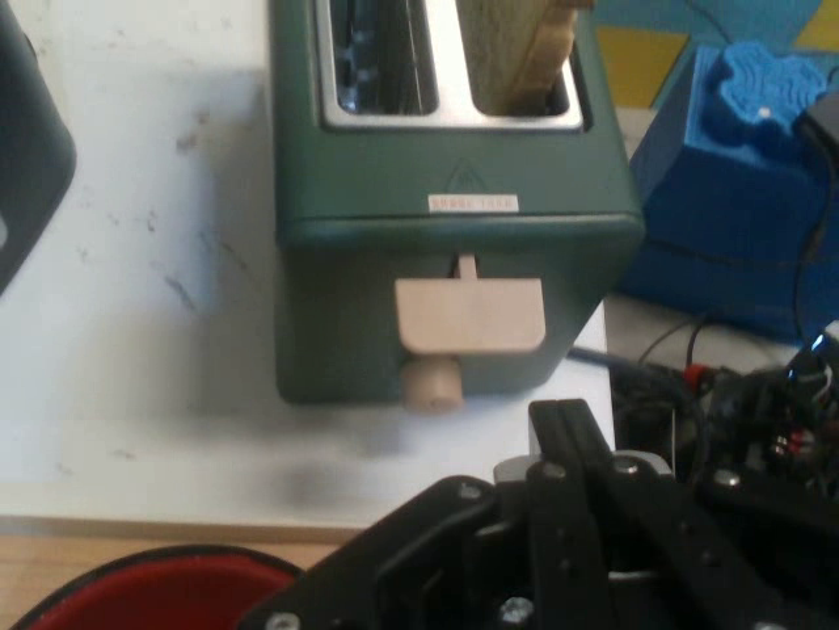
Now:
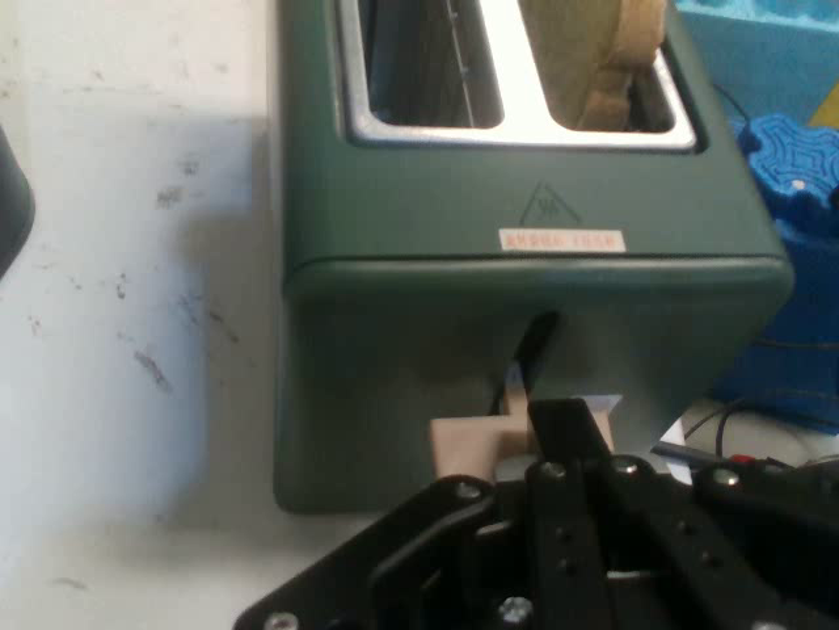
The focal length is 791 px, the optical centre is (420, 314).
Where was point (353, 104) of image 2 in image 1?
[326, 97]
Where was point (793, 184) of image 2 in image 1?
[759, 112]
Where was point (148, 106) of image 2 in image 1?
[165, 62]
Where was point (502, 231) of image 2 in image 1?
[430, 197]
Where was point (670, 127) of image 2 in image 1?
[565, 112]
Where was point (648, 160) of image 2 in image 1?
[544, 139]
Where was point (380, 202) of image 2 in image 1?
[343, 176]
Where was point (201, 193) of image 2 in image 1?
[212, 140]
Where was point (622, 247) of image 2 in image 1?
[516, 207]
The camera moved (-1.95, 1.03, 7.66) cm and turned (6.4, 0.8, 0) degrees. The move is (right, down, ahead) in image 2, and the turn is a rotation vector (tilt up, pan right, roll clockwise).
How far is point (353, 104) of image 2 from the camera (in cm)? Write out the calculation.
Same point in image 1: (326, 97)
Lens distortion: small
Corrected for the turn = (326, 97) rotated by (-6.4, -0.8, 0) degrees = (317, 189)
Shift in y = 189 - 104 = 85 px
Pixels from centre = 189 - 314 = -125 px
Depth = (focal length * move down - pixels from centre * move ahead) / shift = (791 * 1.03 - (-125) * 7.66) / 85 = (814.73 - (-957.5)) / 85 = 1772.23 / 85 = 20.8 cm
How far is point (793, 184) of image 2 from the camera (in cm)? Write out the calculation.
Same point in image 1: (759, 112)
Lens distortion: small
Corrected for the turn = (759, 112) rotated by (-6.4, -0.8, 0) degrees = (739, 205)
Shift in x = 739 - 793 = -54 px
Pixels from centre = 739 - 420 = 319 px
Depth = (focal length * move right - pixels from centre * move ahead) / shift = (791 * (-1.95) - 319 * 7.66) / (-54) = (-1542.45 - 2443.54) / (-54) = -3985.99 / (-54) = 73.8 cm
